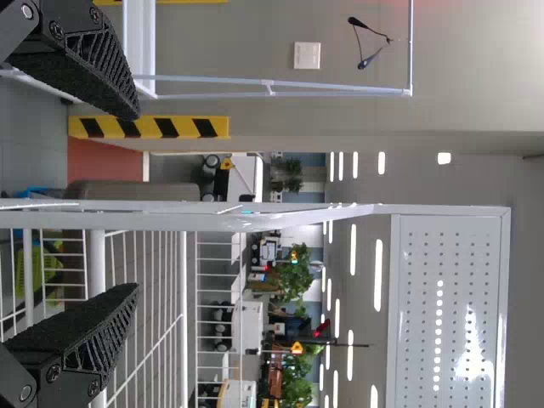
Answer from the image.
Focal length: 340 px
<question>So which is further, the spot at (415, 142) or the spot at (441, 291)?
Options: the spot at (441, 291) | the spot at (415, 142)</question>
<answer>the spot at (415, 142)</answer>
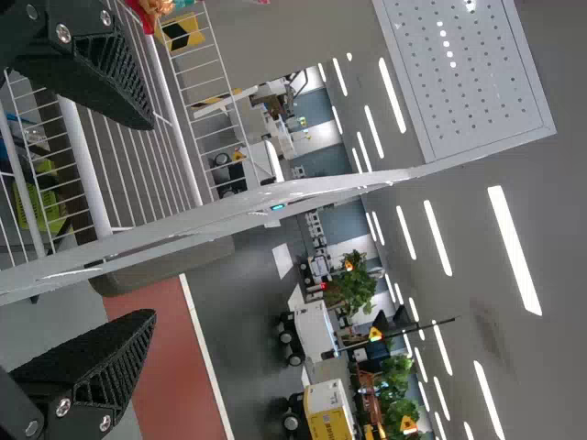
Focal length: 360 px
<question>So which is further, the spot at (291, 265) or the spot at (226, 270)?
Options: the spot at (291, 265) | the spot at (226, 270)</question>
<answer>the spot at (291, 265)</answer>
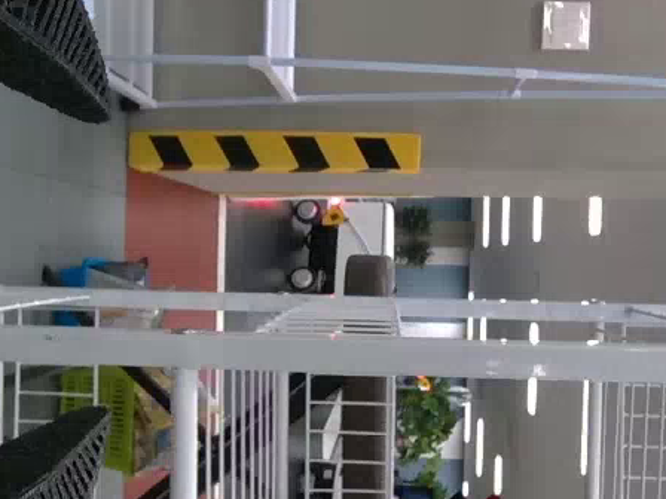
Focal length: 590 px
<question>So which is further, the spot at (332, 150) or the spot at (364, 189)?
Options: the spot at (364, 189) | the spot at (332, 150)</question>
<answer>the spot at (364, 189)</answer>
